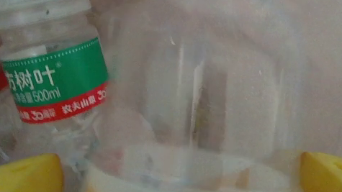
Tell me the gap between the fingertips and the green-labelled bottle located at x=48, y=68. (Unit: mm)
65
